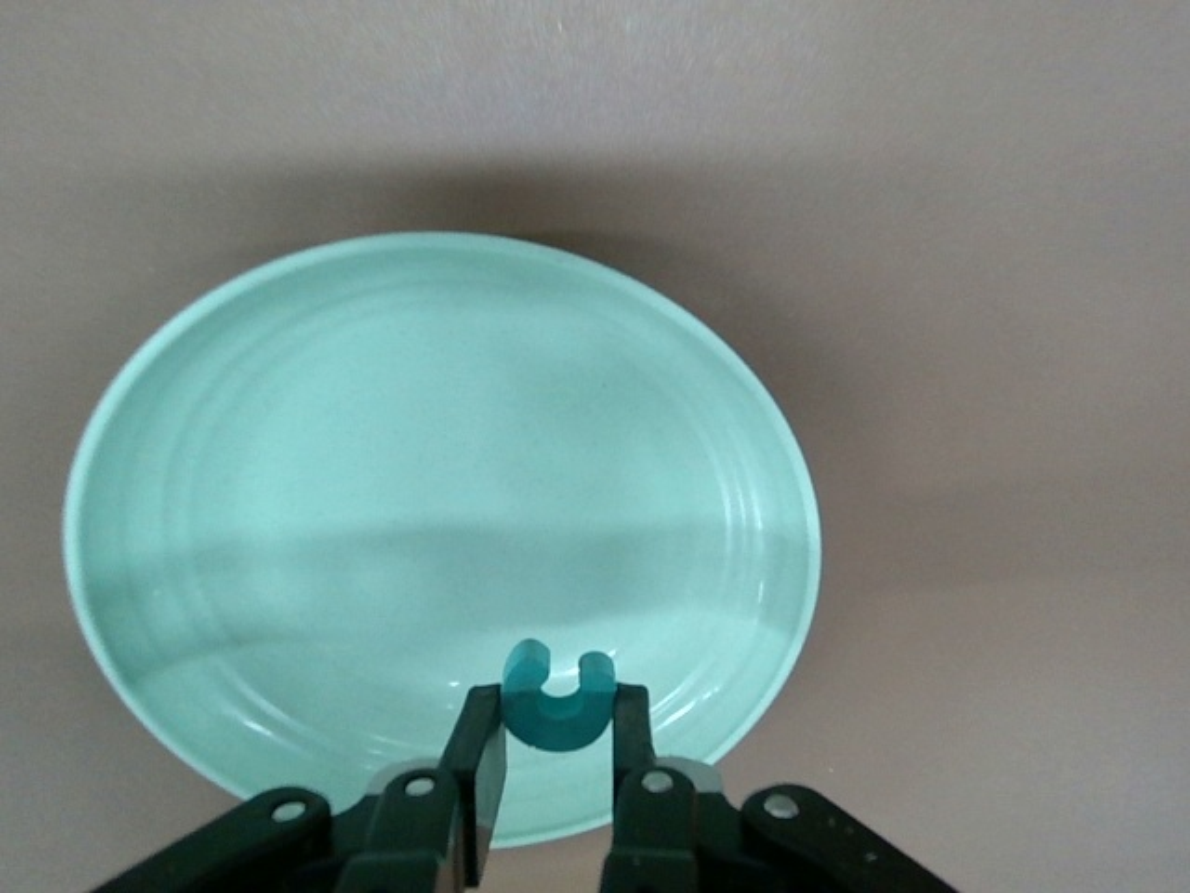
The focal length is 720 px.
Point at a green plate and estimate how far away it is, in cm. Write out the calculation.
Pixel: (372, 466)
Edge pixels: (64, 557), (806, 467)
Size in the image = √((806 - 64)² + (557 - 467)²) = 747 px
Real size ≈ 18.8 cm
Depth = focal length × real size / size in the image = 720 × 18.8 / 747 = 18.1 cm
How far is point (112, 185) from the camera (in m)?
0.167
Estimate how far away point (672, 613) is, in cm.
22.5
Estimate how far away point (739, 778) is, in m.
0.270
